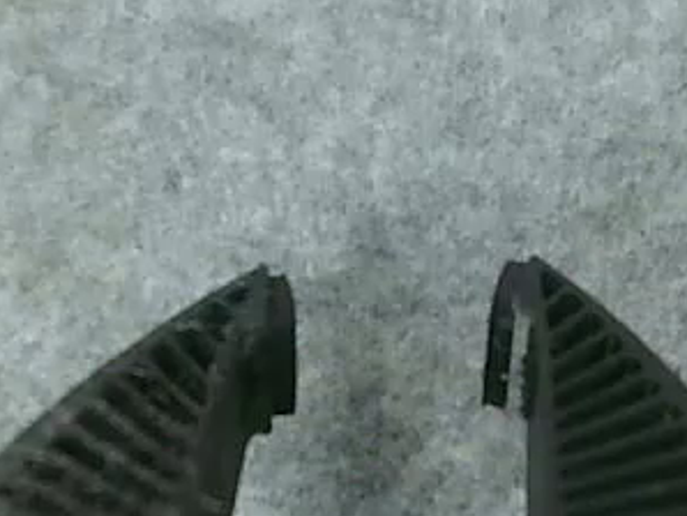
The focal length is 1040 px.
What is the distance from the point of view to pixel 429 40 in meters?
0.137

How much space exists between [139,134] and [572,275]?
0.197 ft

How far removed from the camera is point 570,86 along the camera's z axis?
13.8 centimetres

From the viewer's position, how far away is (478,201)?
0.453 feet

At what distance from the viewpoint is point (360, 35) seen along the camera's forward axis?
0.136 m

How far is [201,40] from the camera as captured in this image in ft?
0.441

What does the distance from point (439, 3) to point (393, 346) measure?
46mm

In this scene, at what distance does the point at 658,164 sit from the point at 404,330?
0.041 m

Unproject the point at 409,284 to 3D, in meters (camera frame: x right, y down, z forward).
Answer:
(0.009, 0.003, 0.138)

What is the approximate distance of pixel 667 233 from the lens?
0.459ft

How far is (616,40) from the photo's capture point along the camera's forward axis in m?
0.139

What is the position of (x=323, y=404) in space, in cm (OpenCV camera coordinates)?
(-0.2, 1.9, 13.7)

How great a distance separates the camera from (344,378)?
137 mm

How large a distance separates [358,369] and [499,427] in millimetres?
20

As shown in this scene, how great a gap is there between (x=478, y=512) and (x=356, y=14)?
0.067m

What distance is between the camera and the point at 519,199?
13.8cm

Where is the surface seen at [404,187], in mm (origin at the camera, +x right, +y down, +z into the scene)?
(8, -9, 137)
